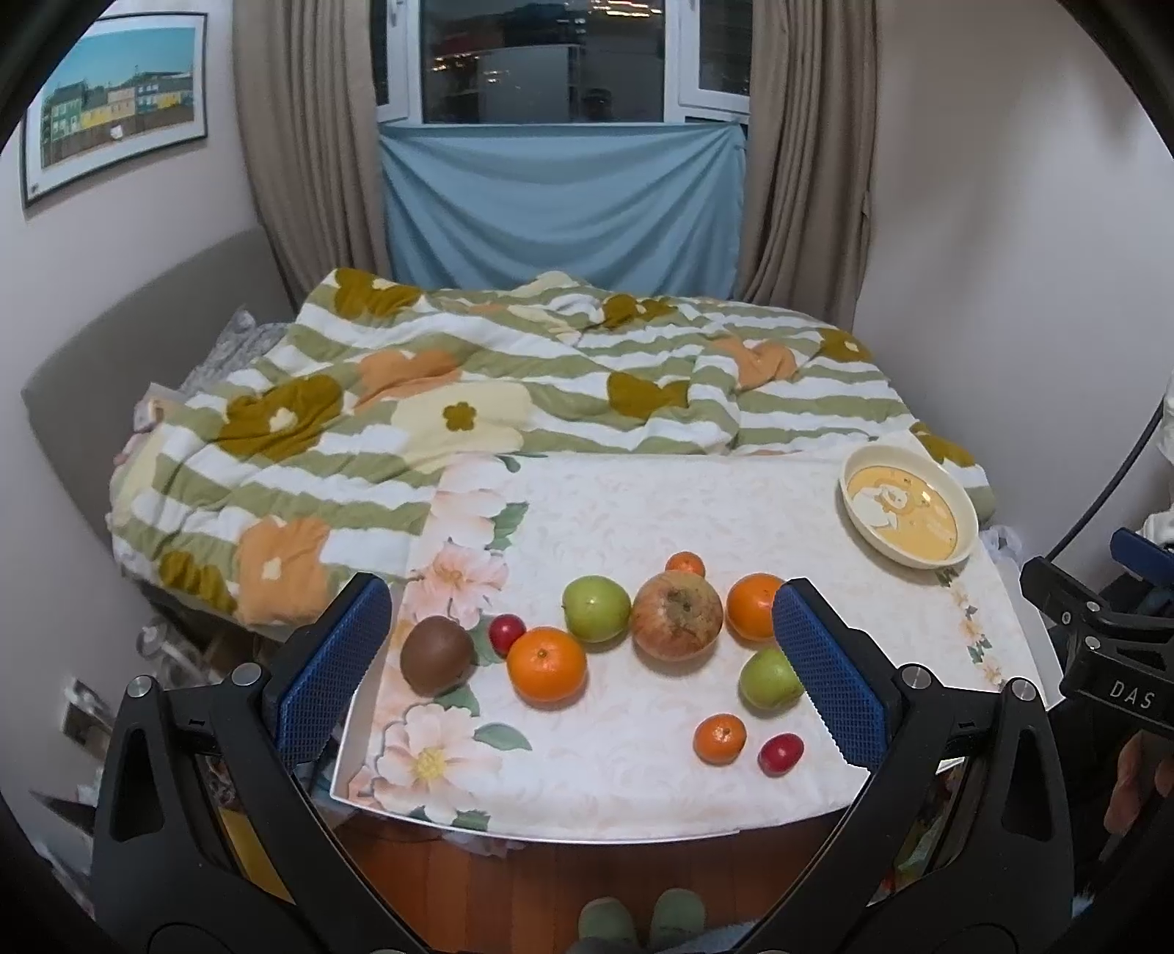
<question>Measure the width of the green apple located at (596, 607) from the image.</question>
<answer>About 53 millimetres.</answer>
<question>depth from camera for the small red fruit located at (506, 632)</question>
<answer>330 millimetres from the camera.</answer>
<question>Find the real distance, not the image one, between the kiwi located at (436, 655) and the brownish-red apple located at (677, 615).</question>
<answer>roughly 182 millimetres</answer>
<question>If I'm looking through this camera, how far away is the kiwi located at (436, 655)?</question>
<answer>That's 301 millimetres.</answer>
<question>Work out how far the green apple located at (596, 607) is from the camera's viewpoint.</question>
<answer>327 millimetres from the camera.</answer>
